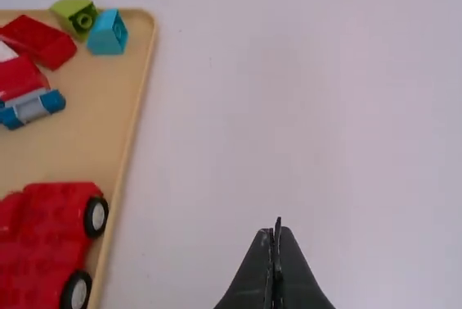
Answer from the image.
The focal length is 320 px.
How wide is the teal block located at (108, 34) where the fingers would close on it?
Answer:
About 3.7cm across.
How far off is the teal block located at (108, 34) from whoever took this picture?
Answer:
About 29.9cm from the camera.
